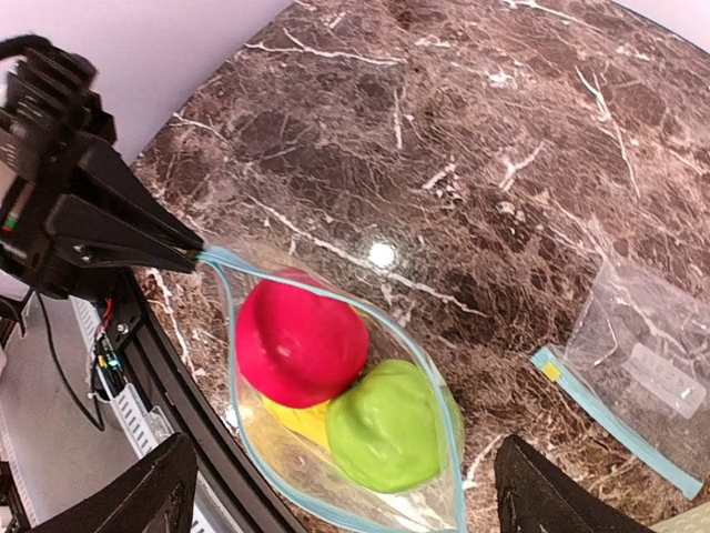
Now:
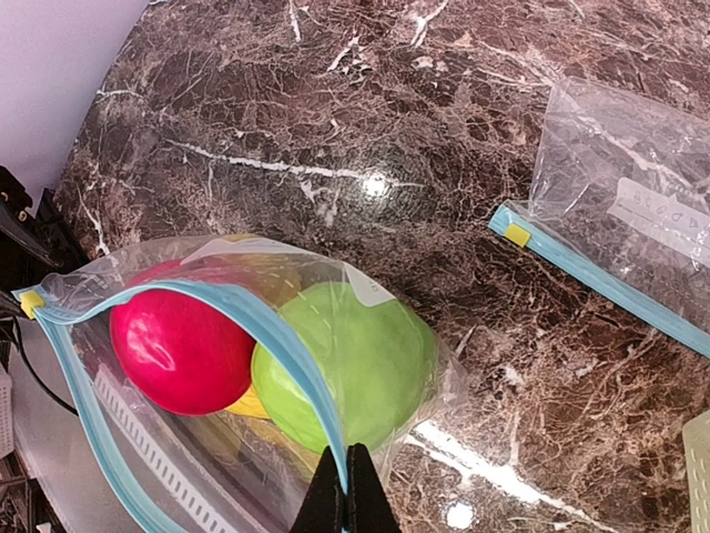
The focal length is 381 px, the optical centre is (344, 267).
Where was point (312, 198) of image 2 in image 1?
[389, 301]
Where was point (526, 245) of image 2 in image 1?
[555, 381]
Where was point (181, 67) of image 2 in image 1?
[274, 127]
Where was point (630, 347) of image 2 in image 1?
[614, 466]
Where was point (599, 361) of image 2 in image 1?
[589, 474]
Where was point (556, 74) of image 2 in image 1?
[607, 246]
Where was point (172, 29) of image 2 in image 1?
[269, 83]
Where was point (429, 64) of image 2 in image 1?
[511, 211]
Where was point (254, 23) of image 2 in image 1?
[358, 113]
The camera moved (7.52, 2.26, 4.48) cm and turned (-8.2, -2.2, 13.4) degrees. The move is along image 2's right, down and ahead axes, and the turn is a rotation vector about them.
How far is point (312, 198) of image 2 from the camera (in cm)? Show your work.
Match in image 1: (389, 301)
Lens distortion: small
Corrected for the turn = (389, 301) rotated by (8.2, 2.2, -13.4) degrees = (404, 234)
Parallax in x = 404 - 312 = 92 px
Pixels from centre = 404 - 344 = 60 px
Depth = (focal length * move right - pixels from centre * move ahead) / parallax = (381 * 7.52 - 60 * 4.48) / 92 = (2865.12 - 268.8) / 92 = 2596.32 / 92 = 28.2 cm
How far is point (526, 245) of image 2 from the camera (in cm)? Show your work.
Match in image 1: (555, 381)
Lens distortion: too large to triangulate
Estimated depth: about 20.7 cm
